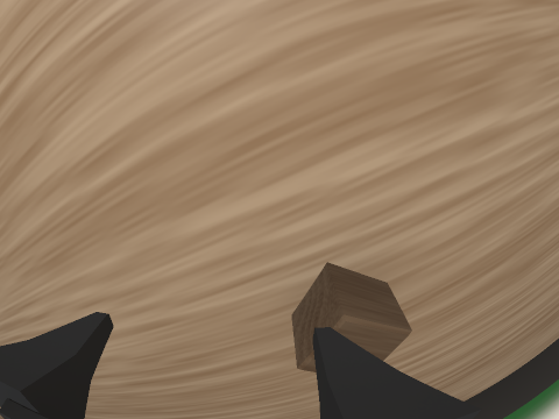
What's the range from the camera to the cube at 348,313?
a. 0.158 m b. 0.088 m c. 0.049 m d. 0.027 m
b.

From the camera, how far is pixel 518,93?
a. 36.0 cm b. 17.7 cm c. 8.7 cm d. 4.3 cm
c.

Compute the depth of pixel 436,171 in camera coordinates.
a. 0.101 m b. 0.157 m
a.

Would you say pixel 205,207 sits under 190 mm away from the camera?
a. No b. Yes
b.

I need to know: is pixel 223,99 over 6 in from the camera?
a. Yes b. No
b.

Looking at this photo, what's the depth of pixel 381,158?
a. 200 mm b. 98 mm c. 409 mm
b.

